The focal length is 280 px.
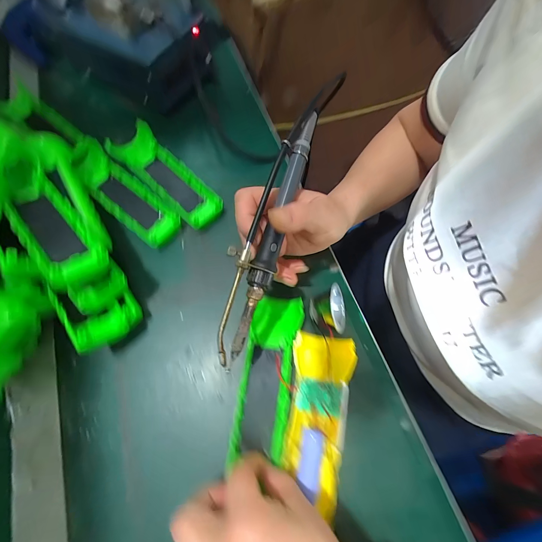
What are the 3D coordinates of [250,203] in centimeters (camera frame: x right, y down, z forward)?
(-1.6, -5.2, 21.4)

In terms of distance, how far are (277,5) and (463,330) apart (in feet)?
1.96

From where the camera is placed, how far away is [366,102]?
735mm

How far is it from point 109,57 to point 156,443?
19.08 inches

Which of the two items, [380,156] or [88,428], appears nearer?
[88,428]

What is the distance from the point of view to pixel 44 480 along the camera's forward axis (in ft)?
0.76

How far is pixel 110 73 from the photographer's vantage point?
1.316ft

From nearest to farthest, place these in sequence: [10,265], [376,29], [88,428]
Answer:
[10,265], [88,428], [376,29]

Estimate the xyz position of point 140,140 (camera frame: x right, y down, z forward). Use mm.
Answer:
(-164, -165, 350)

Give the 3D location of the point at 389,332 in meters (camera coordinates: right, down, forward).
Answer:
(0.155, 0.081, 0.363)

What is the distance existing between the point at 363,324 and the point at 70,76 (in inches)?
22.37

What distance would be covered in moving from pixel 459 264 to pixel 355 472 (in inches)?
7.51

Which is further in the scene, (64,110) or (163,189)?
(64,110)

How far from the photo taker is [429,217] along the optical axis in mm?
229

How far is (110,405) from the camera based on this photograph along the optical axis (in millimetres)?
258

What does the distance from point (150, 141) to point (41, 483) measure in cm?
36.0

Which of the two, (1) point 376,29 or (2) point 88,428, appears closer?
(2) point 88,428

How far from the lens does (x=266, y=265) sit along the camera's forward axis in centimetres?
21.0

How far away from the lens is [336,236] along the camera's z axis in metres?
0.25

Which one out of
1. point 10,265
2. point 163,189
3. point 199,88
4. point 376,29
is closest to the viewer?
point 10,265

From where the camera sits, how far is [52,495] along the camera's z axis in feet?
0.76

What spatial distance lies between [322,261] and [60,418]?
0.29 m

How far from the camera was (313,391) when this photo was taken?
0.23 m
